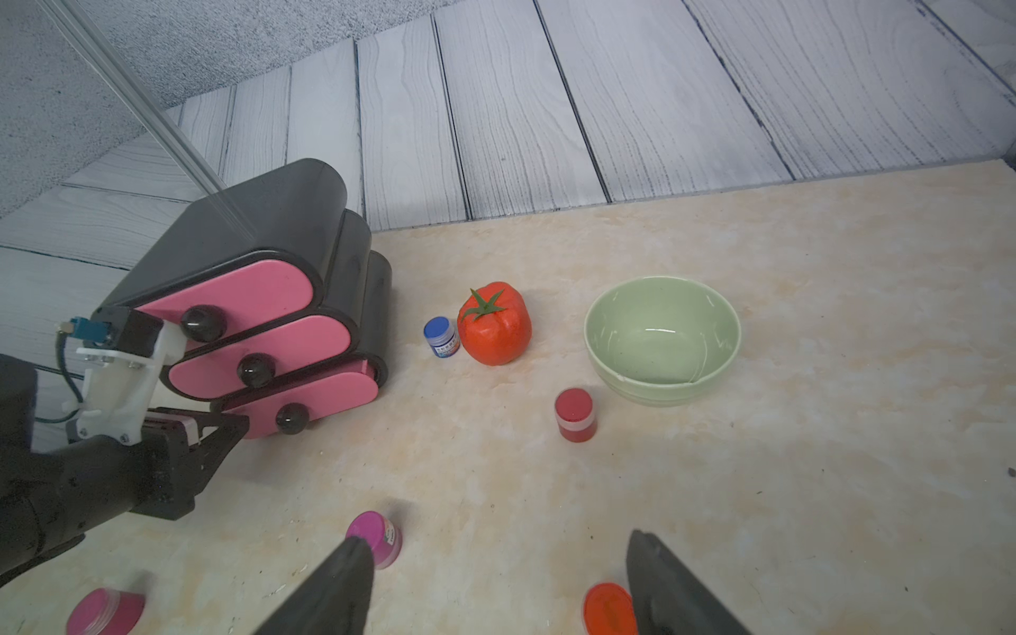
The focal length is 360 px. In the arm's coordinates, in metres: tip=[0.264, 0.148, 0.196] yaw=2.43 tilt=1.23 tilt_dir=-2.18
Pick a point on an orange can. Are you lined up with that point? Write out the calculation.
Orange can: pixel (607, 607)
Where the gripper would land if lowered straight down: (581, 630)
Gap right in the picture ≈ 0.020 m
Gap up in the picture ≈ 0.006 m
Picture right, in the arm's axes = (cos(yaw), sin(yaw)) = (cos(2.43), sin(2.43)) = (-0.757, 0.653)
Picture up, in the arm's axes = (-sin(yaw), cos(yaw)) = (-0.653, -0.757)
Move = gap right × picture right + gap up × picture up = 0.020 × (-0.757, 0.653) + 0.006 × (-0.653, -0.757) = (-0.019, 0.009) m
Target = tip + move = (0.264, 0.148) + (-0.019, 0.009) = (0.245, 0.157) m
Distance to move = √((-0.019)² + 0.009²) = 0.021 m
Lined up (within 0.02 m)? 0.021 ≥ 0.02, so no
